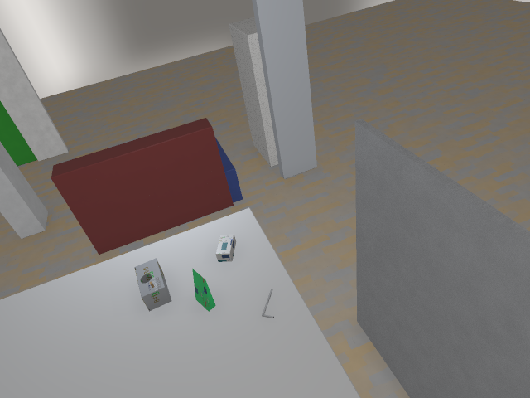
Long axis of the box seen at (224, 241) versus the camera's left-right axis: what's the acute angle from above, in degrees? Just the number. 85
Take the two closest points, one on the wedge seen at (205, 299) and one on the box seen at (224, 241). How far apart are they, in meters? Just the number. 0.089
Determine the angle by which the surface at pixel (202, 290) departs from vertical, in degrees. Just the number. 13
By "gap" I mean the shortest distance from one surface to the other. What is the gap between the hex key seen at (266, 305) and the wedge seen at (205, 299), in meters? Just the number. 0.101
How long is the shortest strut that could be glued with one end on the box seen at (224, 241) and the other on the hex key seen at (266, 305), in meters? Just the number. 0.126
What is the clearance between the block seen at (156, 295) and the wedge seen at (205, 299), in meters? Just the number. 0.053
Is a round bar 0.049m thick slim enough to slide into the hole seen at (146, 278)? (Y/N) N
